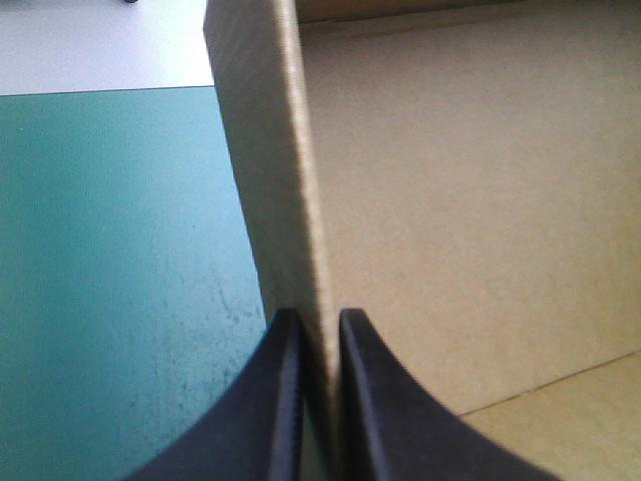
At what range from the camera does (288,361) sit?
0.300 ft

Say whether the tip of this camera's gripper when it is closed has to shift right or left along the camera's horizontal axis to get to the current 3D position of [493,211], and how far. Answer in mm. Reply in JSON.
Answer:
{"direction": "right", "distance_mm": 76}

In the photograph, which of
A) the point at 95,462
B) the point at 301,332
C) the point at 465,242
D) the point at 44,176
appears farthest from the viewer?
the point at 44,176

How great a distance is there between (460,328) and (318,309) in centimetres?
14.1

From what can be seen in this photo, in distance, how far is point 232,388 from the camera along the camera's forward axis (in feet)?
0.27

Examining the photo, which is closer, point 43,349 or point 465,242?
point 465,242

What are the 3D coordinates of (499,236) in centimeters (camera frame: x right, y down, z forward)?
(8.1, 0.9, 22.2)

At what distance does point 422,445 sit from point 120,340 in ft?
1.27

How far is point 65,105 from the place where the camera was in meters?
0.51

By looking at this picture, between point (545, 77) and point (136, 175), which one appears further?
point (136, 175)

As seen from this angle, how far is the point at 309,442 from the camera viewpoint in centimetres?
11.8

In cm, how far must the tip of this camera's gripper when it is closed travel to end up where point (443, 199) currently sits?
11.2

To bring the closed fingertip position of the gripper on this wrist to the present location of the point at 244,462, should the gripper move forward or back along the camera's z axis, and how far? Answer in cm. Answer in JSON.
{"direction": "back", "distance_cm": 5.8}

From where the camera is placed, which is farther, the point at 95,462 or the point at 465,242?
the point at 95,462

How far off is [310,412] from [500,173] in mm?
150

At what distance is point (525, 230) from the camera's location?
0.740ft

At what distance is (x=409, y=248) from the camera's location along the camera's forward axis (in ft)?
0.68

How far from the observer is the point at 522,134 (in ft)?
0.73

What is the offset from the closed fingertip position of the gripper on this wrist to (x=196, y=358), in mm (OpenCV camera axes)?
(-99, 85, 286)

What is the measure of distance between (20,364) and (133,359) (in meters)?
0.08

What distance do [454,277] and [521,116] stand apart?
7.7cm

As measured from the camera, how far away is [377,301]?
8.09 inches

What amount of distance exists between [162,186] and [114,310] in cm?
12.8

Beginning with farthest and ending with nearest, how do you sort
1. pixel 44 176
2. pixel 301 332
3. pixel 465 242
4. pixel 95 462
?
1. pixel 44 176
2. pixel 95 462
3. pixel 465 242
4. pixel 301 332

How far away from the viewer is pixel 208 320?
0.42 m

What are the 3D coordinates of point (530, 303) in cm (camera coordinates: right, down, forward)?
(9.8, 4.0, 22.9)

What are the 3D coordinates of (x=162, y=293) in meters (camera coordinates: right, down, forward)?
(-0.133, 0.067, 0.429)
